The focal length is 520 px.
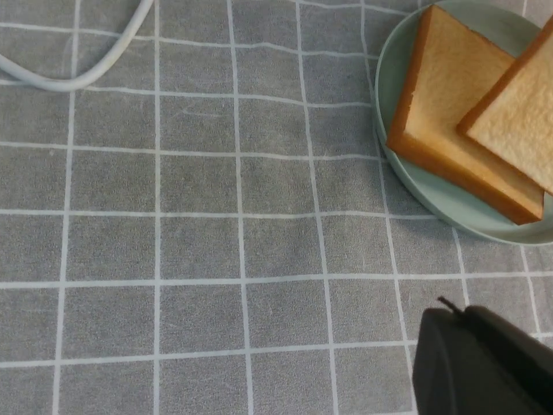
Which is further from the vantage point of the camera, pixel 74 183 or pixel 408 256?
pixel 408 256

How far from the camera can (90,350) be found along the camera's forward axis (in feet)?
0.83

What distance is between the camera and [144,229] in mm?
280

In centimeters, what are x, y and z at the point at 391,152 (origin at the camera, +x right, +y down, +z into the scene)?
(7.2, -3.4, 32.8)

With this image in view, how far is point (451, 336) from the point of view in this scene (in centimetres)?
10.2

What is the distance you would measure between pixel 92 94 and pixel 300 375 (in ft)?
0.64

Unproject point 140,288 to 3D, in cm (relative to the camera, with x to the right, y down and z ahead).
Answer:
(-7.1, 4.2, 26.9)

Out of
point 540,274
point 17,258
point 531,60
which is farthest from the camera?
point 540,274

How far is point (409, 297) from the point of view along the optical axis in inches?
12.68

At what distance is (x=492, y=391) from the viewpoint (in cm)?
8.7

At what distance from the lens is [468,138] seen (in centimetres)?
32.1

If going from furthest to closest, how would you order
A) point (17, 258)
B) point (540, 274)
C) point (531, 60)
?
point (540, 274) → point (531, 60) → point (17, 258)

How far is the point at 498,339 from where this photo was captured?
0.333ft

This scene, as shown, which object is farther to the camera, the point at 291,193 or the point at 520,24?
the point at 520,24

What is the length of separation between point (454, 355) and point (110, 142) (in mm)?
239

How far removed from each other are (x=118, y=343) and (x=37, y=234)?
2.73 inches

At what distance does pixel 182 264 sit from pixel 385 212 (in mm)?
134

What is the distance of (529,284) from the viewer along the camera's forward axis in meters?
0.36

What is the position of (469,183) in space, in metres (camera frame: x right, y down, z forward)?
(0.119, -0.015, 0.327)

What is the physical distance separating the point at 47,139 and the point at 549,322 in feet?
1.10

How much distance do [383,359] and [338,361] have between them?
0.03 m

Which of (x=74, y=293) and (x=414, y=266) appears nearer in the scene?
(x=74, y=293)

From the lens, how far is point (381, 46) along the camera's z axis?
1.211 feet
